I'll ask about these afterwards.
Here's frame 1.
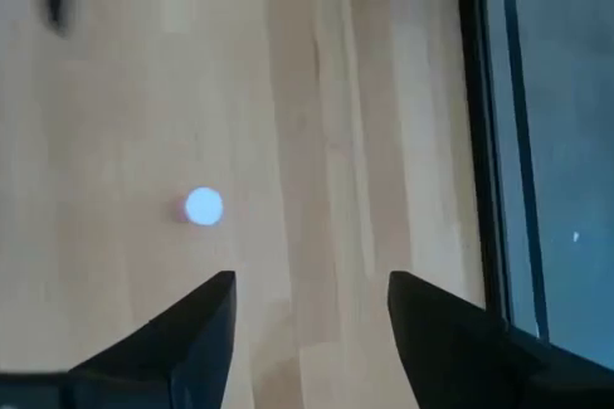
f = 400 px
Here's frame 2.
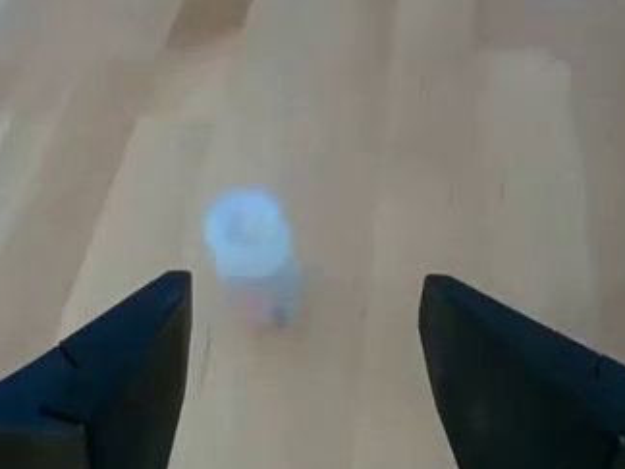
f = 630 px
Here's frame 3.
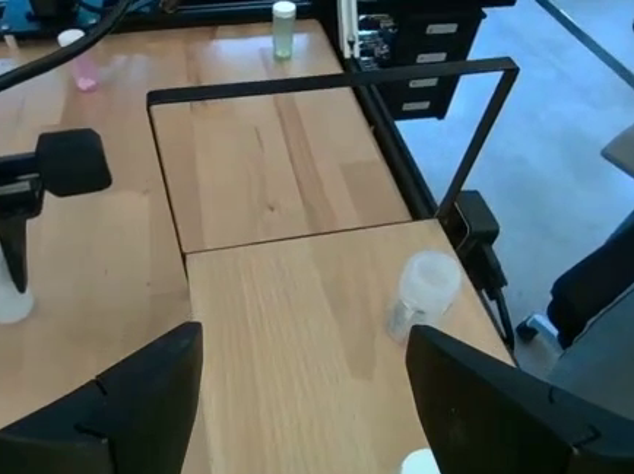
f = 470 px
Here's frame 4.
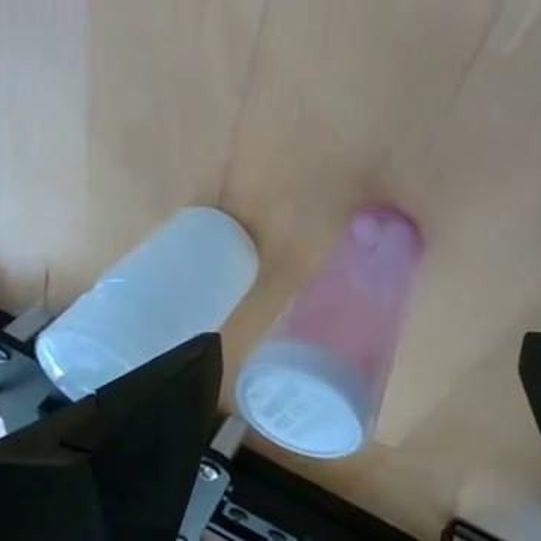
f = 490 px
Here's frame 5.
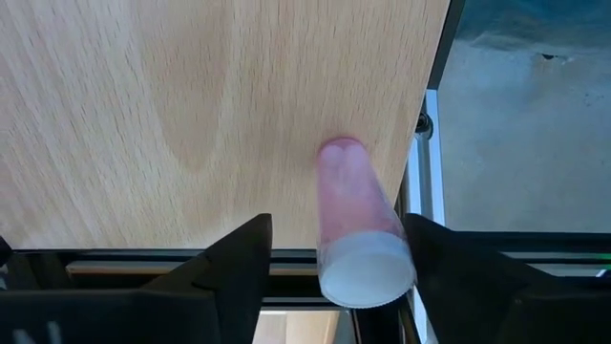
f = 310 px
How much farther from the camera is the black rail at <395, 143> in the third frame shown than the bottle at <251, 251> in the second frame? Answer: 24.7 centimetres
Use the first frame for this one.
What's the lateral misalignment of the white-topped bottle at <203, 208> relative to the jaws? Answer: left 5.9 centimetres
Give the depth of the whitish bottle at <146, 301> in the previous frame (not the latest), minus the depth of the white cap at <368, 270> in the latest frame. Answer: 4.0 centimetres
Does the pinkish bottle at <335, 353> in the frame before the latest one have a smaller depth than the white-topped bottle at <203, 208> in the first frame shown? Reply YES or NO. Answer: YES
